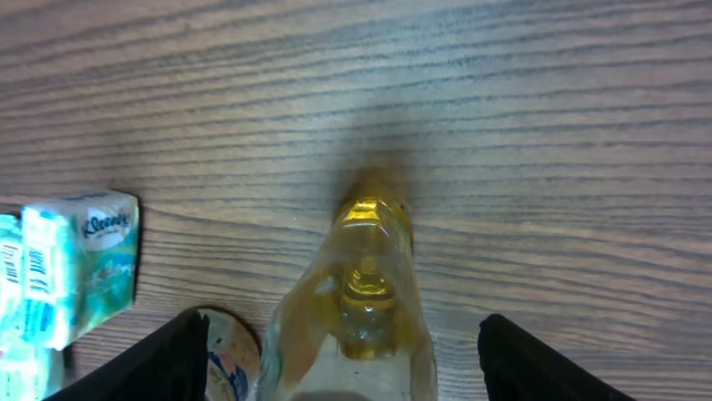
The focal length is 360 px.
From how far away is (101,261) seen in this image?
19.3 cm

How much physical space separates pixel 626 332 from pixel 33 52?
37.6 centimetres

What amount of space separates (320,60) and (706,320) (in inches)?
9.94

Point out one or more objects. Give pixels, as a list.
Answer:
- bottle (362, 291)

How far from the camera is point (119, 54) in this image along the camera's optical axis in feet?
0.666

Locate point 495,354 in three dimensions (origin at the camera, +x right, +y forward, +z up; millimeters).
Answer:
(34, 86, -37)

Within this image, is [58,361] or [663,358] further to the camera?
[58,361]

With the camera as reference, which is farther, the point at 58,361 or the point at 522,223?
the point at 58,361

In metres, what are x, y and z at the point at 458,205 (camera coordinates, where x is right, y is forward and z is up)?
(0.058, 0.199, -0.004)

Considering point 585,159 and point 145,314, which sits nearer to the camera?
point 585,159

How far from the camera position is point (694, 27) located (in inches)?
6.79

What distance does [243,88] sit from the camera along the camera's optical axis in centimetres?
20.0

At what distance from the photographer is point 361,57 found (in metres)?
0.190

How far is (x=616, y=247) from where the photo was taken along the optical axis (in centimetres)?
19.4

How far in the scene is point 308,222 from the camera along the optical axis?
20.9 cm

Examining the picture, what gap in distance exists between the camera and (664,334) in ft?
0.653

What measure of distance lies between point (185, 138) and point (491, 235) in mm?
182

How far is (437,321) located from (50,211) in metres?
0.207
